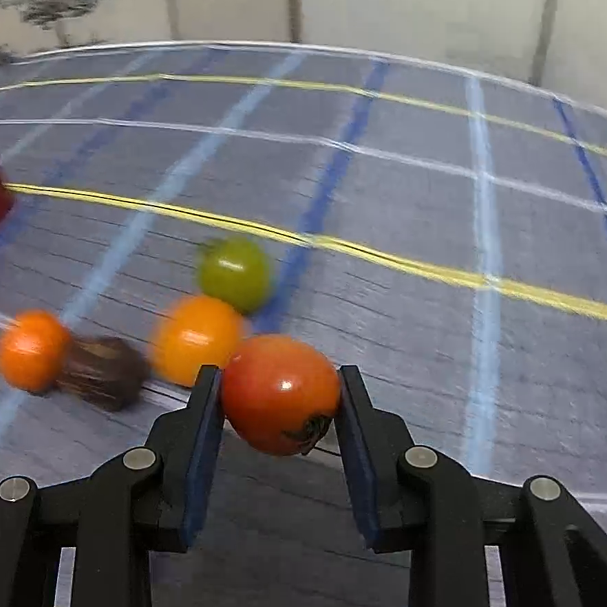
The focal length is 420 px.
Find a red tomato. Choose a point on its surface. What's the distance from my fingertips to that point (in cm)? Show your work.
Where the fingertips would meet: pixel (279, 385), depth ~ 12.9 cm
Red tomato: pixel (281, 394), depth ~ 9.9 cm
Ahead = object depth - fingertip depth = 9.9 - 12.9 = -3.0 cm
Right of the fingertips ~ 0.0 cm
Down from the fingertips ~ -0.6 cm
Distance = sqrt(ahead**2 + right**2 + down**2) = sqrt((-3.0)**2 + 0.0**2 + (-0.6)**2) = 3.1 cm
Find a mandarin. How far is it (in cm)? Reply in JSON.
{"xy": [29, 349], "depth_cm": 15.8}
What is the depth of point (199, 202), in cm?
26.5
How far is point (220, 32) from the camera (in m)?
0.939
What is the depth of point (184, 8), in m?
0.985
